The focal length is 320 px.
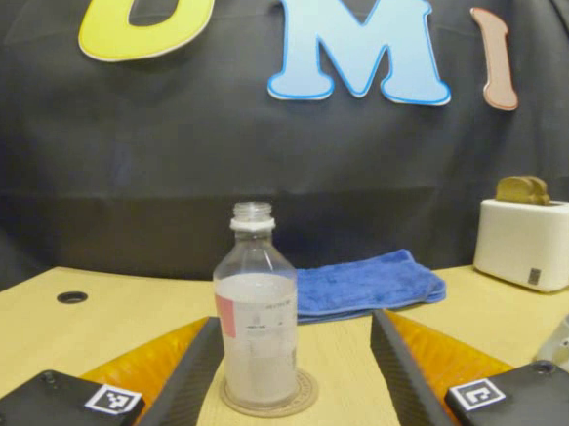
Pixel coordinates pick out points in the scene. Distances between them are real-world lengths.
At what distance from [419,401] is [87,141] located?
65.1 centimetres

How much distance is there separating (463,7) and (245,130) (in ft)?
2.263

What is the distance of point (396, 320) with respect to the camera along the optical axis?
0.427ft

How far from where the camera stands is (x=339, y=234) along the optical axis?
1.943ft

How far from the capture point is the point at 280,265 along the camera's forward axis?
9.26 inches

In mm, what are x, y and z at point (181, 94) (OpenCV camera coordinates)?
(-195, -248, 517)

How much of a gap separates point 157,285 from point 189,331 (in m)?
0.489

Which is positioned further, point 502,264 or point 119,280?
point 119,280

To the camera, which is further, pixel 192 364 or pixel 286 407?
pixel 286 407

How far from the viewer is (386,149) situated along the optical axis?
0.566 metres

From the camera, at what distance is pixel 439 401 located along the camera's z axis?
0.228 ft

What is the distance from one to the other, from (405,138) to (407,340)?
0.542m

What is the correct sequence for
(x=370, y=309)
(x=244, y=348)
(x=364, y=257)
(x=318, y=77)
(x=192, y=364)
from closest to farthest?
(x=192, y=364) → (x=244, y=348) → (x=370, y=309) → (x=318, y=77) → (x=364, y=257)

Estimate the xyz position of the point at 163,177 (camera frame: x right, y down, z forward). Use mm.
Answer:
(-222, -70, 537)

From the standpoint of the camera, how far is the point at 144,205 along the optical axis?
0.544 m

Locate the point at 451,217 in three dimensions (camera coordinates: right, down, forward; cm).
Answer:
(36.2, 1.9, 61.0)

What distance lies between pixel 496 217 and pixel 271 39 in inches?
23.64

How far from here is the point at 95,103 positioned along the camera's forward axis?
0.500 metres

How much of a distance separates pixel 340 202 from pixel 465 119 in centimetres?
36.0

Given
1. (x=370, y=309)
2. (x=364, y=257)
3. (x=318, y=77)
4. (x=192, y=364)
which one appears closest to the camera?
(x=192, y=364)

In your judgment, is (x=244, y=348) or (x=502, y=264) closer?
(x=244, y=348)

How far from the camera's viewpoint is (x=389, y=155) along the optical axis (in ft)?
1.866

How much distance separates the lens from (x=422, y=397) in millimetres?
73
